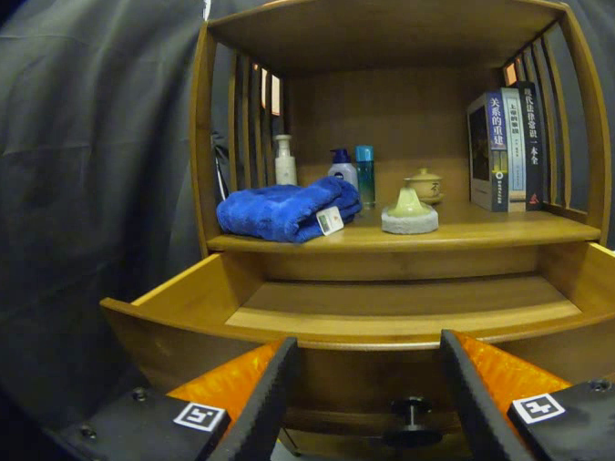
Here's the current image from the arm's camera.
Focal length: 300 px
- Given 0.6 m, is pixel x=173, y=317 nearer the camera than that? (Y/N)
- Y
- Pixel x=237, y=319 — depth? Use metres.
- 0.416 m
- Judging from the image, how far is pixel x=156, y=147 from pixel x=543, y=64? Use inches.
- 45.6 in
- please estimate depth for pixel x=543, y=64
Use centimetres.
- 30.8 cm
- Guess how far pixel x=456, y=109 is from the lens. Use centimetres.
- 57.2 cm
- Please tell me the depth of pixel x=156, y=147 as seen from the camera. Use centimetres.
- 96.0 cm
